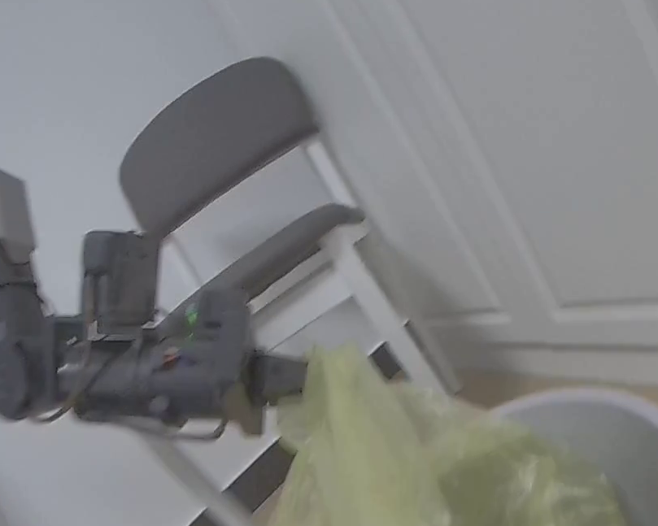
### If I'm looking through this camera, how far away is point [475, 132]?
Approximately 53.9 cm.

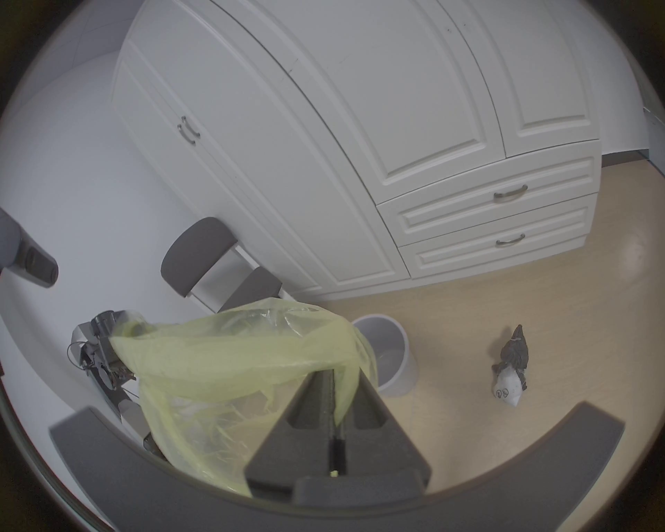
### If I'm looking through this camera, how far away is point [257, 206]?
Approximately 64.9 cm.

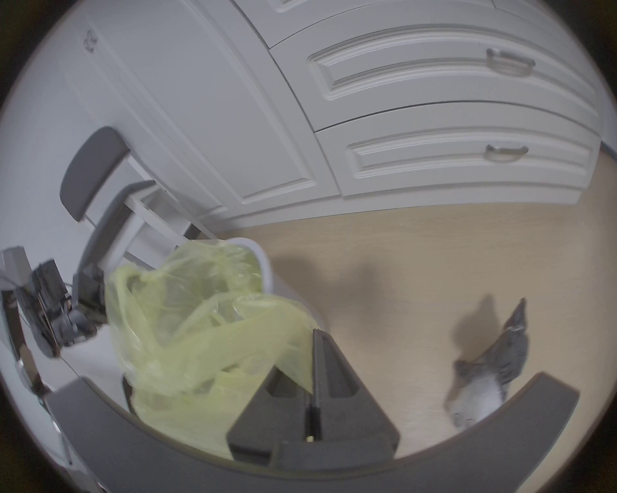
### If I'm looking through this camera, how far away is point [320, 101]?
Approximately 24.2 cm.

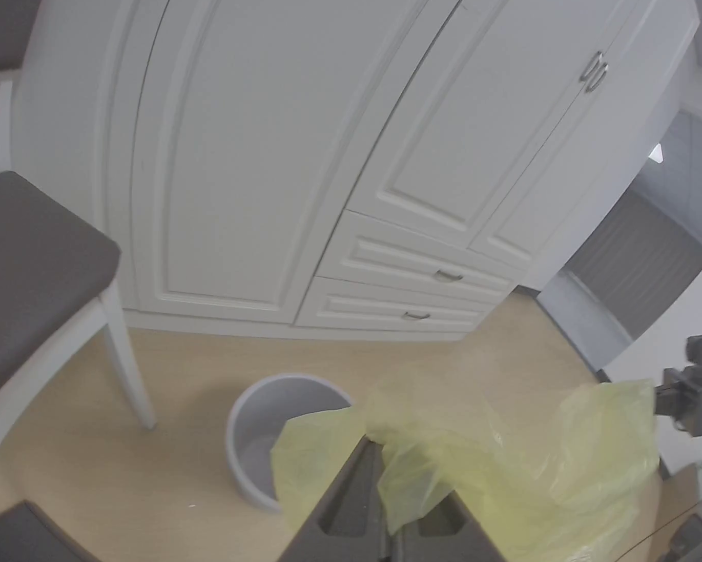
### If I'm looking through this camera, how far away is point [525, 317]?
Approximately 176.0 cm.

